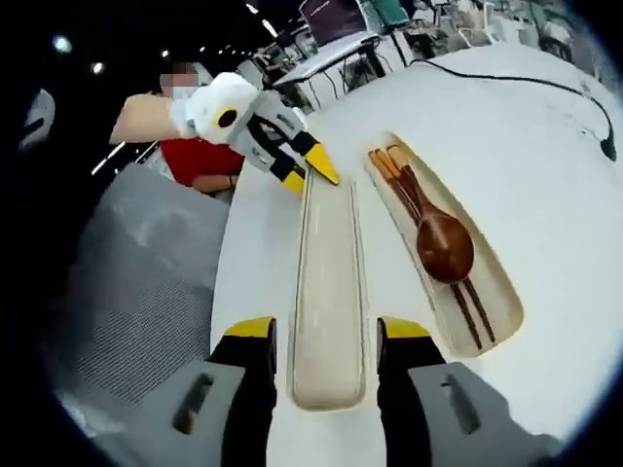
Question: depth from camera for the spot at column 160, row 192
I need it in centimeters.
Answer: Depth: 29.2 centimeters.

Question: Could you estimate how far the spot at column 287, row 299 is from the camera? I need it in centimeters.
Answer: 19.4 centimeters, roughly.

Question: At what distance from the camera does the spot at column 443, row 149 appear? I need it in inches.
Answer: Around 7.7 inches.

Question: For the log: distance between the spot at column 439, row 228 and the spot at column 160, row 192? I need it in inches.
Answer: ~16.7 inches

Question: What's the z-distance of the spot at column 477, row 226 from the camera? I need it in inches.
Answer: 4.6 inches from the camera.

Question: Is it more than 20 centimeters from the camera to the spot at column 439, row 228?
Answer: No

